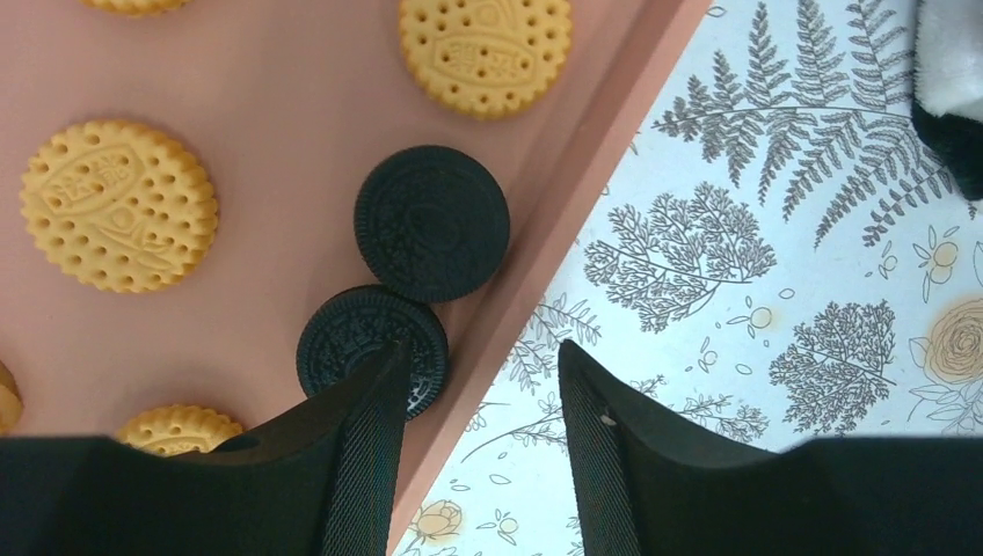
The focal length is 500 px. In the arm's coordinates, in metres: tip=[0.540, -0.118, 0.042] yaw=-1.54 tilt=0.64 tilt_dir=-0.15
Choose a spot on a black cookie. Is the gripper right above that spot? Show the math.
Black cookie: pixel (431, 209)
Where the gripper would land: (482, 332)
Error right in the image ≈ -0.016 m
Error up in the image ≈ 0.040 m
Image right, in the arm's axes = (cos(yaw), sin(yaw)) = (cos(-1.54), sin(-1.54)) = (0.031, -1.000)
Image up, in the arm's axes = (-sin(yaw), cos(yaw)) = (1.000, 0.031)
Move = error right · image right + error up · image up = -0.016 · (0.031, -1.000) + 0.040 · (1.000, 0.031) = (0.040, 0.017) m
New position = tip + move = (0.540, -0.118) + (0.040, 0.017) = (0.580, -0.101) m
Length of the move = √(0.040² + 0.017²) = 0.043 m
Lined up (within 0.02 m)? 0.043 ≥ 0.02, so no
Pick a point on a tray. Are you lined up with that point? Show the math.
Tray: pixel (268, 80)
Where the gripper would land: (482, 332)
Error right in the image ≈ -0.063 m
Error up in the image ≈ 0.076 m
Image right, in the arm's axes = (cos(yaw), sin(yaw)) = (cos(-1.54), sin(-1.54)) = (0.031, -1.000)
Image up, in the arm's axes = (-sin(yaw), cos(yaw)) = (1.000, 0.031)
Move = error right · image right + error up · image up = -0.063 · (0.031, -1.000) + 0.076 · (1.000, 0.031) = (0.074, 0.065) m
New position = tip + move = (0.540, -0.118) + (0.074, 0.065) = (0.614, -0.053) m
Length of the move = √(0.074² + 0.065²) = 0.098 m
Lined up (within 0.02 m)? 0.098 ≥ 0.02, so no
